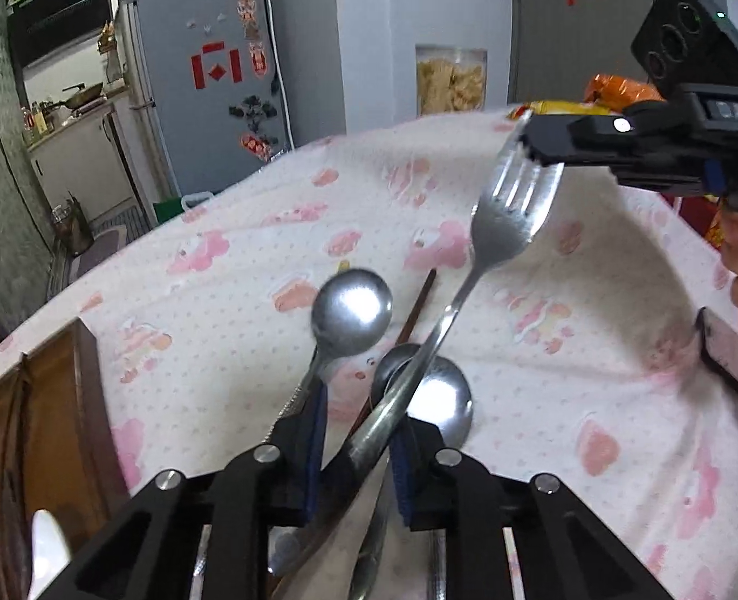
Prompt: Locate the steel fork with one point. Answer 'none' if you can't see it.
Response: column 507, row 220

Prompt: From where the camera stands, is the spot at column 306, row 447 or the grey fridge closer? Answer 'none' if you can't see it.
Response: The spot at column 306, row 447.

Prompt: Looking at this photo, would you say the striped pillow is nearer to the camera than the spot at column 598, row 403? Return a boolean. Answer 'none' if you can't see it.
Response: none

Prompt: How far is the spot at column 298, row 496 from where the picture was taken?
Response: About 6.6 centimetres.

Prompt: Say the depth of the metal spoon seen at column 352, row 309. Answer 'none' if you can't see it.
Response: About 18.1 centimetres.

